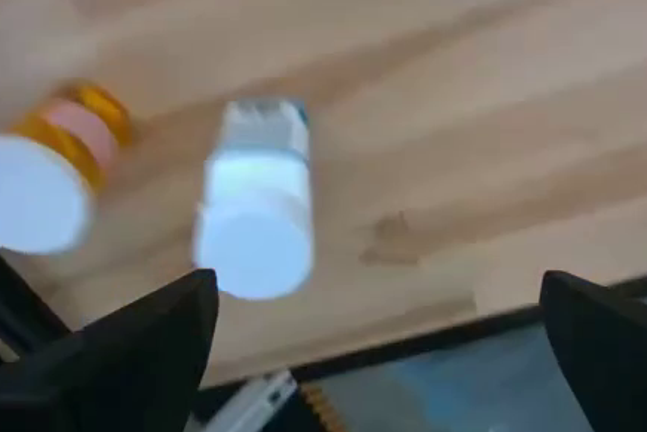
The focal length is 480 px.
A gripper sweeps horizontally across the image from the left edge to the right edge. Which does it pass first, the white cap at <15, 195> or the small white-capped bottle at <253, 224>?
The white cap
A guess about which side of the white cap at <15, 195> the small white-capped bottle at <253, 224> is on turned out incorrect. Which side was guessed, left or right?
Left
